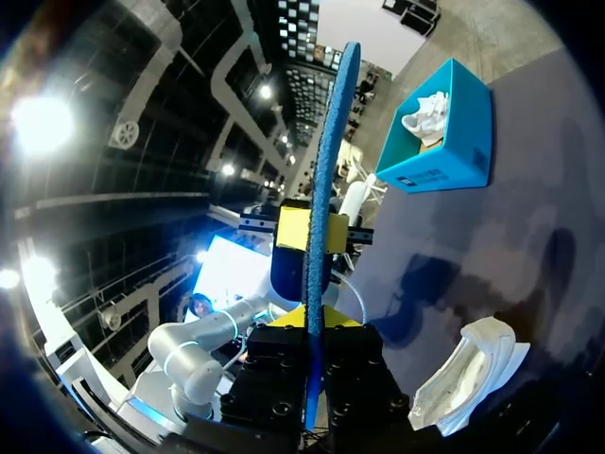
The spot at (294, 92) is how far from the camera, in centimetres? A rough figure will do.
Close to 636 centimetres.

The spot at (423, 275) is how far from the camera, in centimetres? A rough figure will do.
Close to 42 centimetres.

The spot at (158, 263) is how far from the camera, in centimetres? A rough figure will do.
Close to 443 centimetres.

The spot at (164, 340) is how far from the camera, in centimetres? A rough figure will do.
Close to 29 centimetres.

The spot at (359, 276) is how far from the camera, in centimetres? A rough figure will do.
Close to 80 centimetres.

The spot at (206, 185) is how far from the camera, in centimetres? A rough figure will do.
Close to 553 centimetres.

